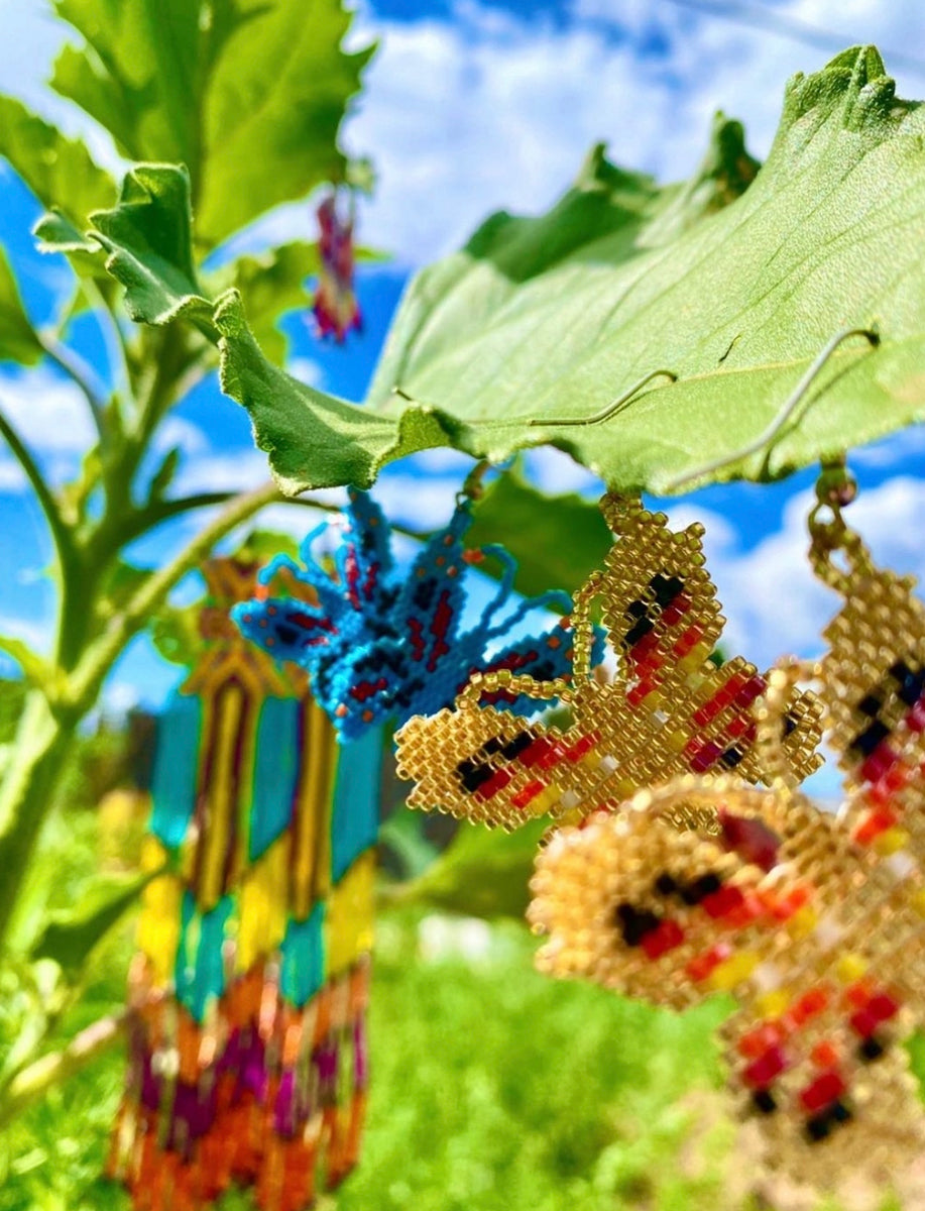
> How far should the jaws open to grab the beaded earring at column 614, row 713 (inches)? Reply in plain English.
In reality, the beaded earring at column 614, row 713 is 1.4 inches wide.
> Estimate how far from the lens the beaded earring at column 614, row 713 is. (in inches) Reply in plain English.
From the lens, the beaded earring at column 614, row 713 is about 6.9 inches away.
